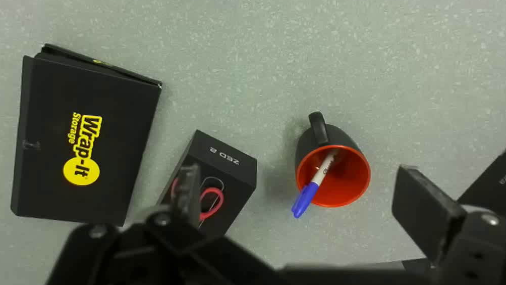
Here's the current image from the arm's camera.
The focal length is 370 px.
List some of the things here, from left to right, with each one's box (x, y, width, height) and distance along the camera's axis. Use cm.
black ZED 2 box: [11, 44, 150, 181]; 50.7 cm
black ZED 2 box: [159, 130, 98, 106]; 48.8 cm
blue marker pen: [292, 149, 46, 69]; 45.4 cm
black and orange mug: [295, 112, 75, 95]; 49.4 cm

